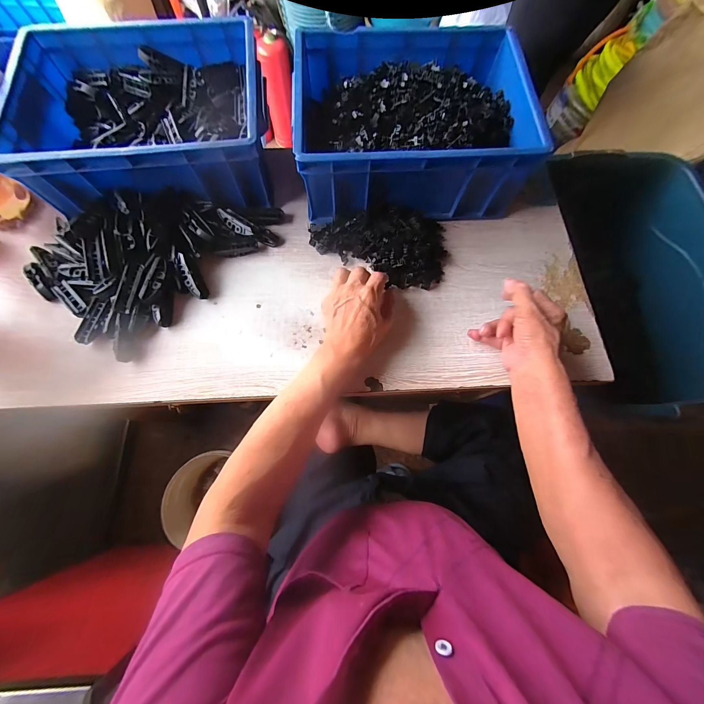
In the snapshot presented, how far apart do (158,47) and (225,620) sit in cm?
75.3

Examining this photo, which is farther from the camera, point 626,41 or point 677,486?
point 626,41

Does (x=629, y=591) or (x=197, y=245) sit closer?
(x=629, y=591)

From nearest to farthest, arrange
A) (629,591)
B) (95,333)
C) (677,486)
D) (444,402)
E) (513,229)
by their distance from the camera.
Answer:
(629,591) < (95,333) < (513,229) < (444,402) < (677,486)

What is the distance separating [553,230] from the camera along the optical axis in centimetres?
50.6

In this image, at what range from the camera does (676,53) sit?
104.1 cm

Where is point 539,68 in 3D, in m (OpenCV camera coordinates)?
(0.584, -0.884, 0.927)

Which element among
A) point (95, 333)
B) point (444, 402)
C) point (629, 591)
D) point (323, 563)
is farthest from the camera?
point (444, 402)

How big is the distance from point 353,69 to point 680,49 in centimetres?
138.1

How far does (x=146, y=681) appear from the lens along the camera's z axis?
19.3cm

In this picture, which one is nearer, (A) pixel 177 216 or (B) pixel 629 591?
(B) pixel 629 591

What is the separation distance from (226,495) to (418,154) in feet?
1.504

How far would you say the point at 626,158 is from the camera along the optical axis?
0.640 meters

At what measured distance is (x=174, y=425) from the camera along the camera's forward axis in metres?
1.057

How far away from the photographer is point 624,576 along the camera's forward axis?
0.850 ft

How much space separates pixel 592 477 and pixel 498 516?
0.223 meters

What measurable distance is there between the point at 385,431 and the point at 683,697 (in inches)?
16.68

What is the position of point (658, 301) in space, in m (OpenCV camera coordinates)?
(0.729, -0.120, 0.708)

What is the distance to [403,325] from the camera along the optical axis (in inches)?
16.89

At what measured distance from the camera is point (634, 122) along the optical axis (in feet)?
3.822

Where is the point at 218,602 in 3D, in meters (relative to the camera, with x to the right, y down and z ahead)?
(-0.103, 0.193, 0.229)

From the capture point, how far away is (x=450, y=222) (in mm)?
512

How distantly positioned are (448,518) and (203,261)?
496 millimetres
